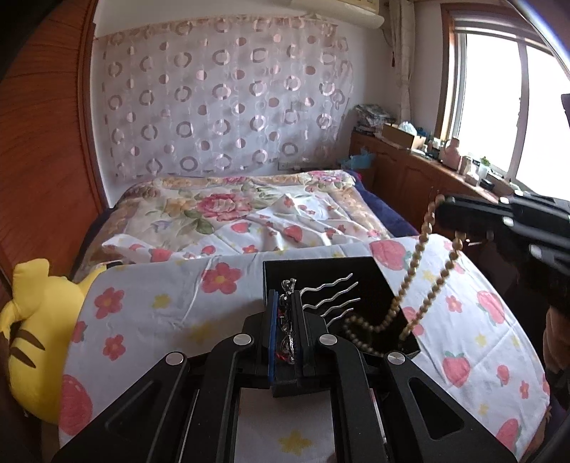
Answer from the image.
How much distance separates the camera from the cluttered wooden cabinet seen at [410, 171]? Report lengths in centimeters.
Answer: 140.1 cm.
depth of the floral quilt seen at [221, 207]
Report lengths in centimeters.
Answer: 97.4 cm.
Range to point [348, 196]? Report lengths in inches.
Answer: 44.2 in.
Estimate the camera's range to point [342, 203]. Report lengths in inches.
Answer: 41.9 in.
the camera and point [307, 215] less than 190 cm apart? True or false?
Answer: True.
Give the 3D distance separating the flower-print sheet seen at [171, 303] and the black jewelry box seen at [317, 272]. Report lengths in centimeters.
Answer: 18.2 cm.
